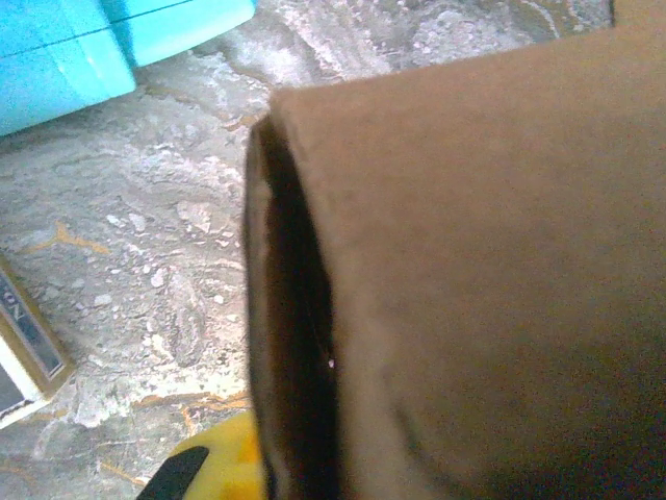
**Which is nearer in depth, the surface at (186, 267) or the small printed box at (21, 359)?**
the small printed box at (21, 359)

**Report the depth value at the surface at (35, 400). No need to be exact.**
10 centimeters

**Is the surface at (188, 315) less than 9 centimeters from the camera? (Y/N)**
N

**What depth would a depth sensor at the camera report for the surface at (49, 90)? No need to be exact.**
9 centimeters

